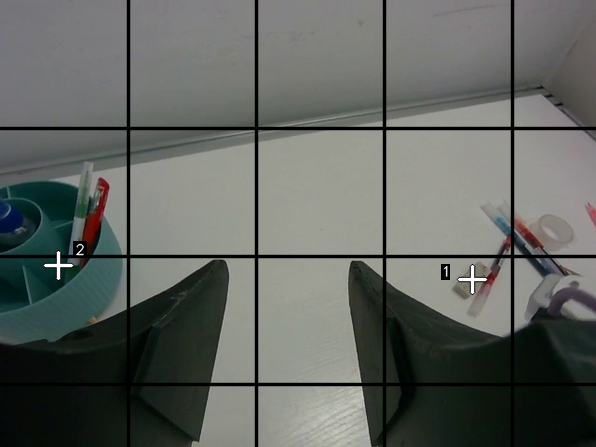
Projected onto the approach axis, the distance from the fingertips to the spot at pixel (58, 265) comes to 10.8 centimeters.
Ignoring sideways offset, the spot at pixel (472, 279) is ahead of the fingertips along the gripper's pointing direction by 15.5 centimeters.
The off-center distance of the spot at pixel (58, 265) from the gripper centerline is 22.5 centimeters left.
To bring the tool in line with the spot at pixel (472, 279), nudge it right.
